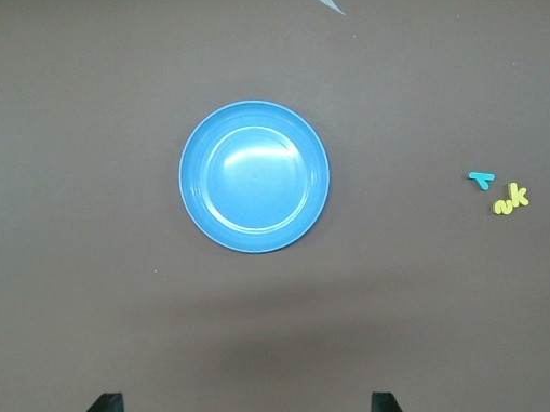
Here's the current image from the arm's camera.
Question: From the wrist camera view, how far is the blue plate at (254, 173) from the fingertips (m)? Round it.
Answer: 0.43 m.

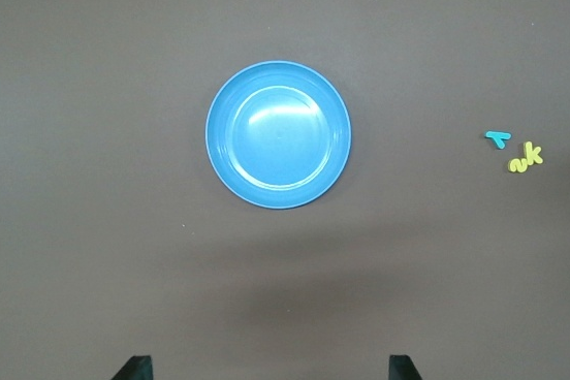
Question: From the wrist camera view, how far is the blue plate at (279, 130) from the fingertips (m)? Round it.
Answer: 0.43 m.

